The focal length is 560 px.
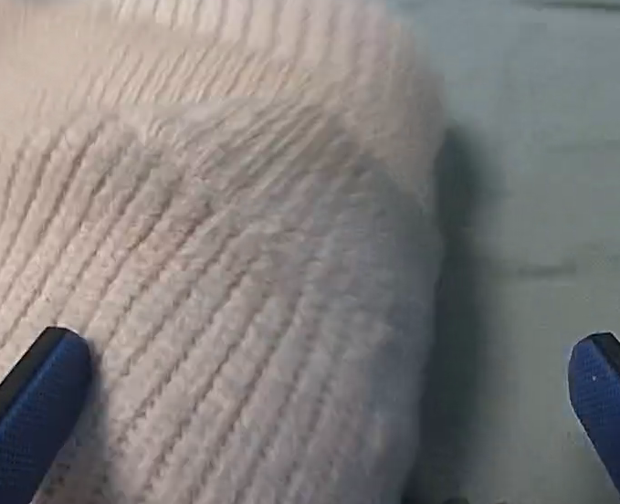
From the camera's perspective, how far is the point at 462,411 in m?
0.227

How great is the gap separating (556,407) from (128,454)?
17.9 centimetres

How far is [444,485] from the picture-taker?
8.59 inches

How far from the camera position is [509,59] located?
281mm

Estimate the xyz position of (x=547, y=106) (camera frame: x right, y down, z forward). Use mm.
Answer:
(122, -73, 265)

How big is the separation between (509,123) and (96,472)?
0.801 ft

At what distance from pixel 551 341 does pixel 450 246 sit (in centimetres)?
6.4

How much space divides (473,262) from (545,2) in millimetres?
169

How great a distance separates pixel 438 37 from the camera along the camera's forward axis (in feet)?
0.979

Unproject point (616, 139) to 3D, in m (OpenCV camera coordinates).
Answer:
(0.153, -0.052, 0.248)

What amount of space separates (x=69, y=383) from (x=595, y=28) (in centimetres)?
31.0

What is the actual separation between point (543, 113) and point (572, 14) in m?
0.076

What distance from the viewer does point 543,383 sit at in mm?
221

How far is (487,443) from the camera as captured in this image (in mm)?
220

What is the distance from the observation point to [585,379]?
0.344ft

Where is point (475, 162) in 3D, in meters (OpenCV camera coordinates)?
(0.081, -0.043, 0.266)

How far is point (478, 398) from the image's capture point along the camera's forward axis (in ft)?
0.746

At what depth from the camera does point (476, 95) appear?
279 mm
